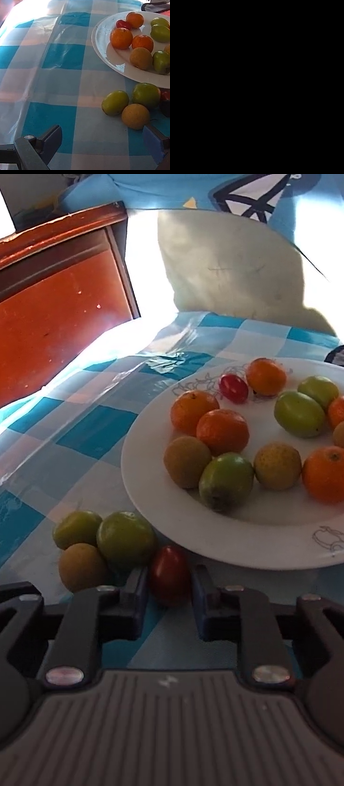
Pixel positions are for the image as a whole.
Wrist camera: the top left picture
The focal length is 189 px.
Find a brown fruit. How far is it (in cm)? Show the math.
Location: (135, 116)
Edges: (121, 113), (150, 119)
Apparent size = sqrt((150 - 121)^2 + (119 - 113)^2) = 30 px
Actual size: about 3.0 cm
Depth = focal length * actual size / apparent size = 189 * 3.0 / 30 = 18.9 cm
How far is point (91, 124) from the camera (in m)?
0.20
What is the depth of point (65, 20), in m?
0.34
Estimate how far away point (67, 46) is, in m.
0.28
